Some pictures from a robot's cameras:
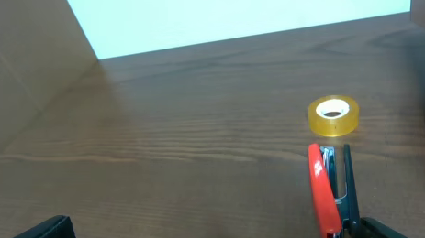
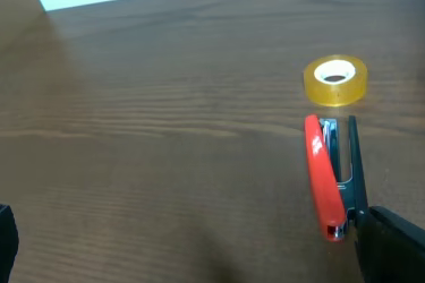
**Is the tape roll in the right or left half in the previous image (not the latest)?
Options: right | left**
right

